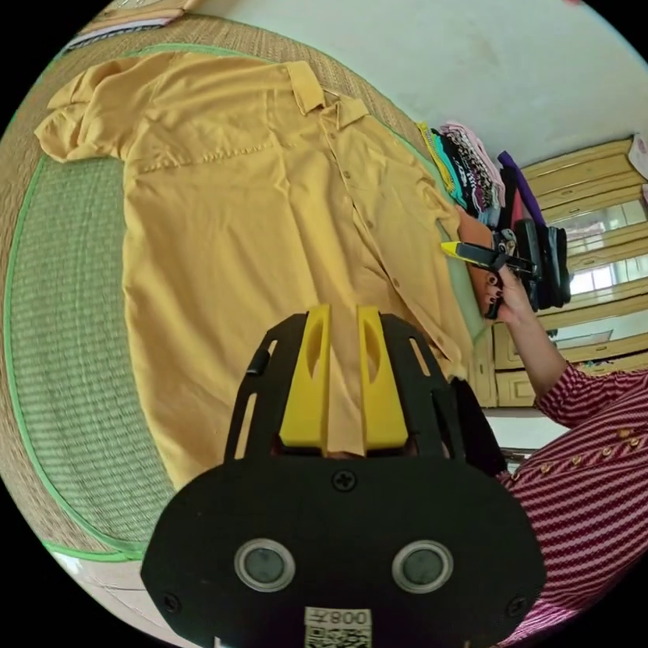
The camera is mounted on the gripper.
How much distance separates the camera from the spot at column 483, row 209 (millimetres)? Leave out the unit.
718
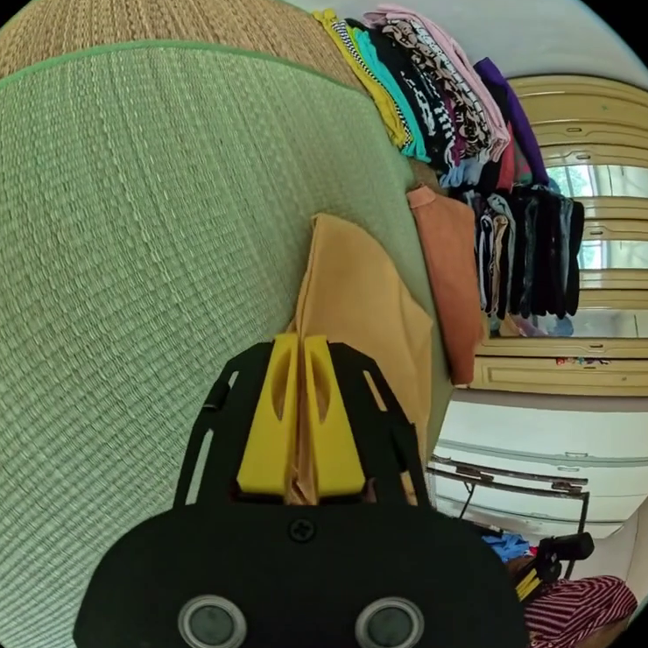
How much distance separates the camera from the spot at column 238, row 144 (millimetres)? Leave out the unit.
145
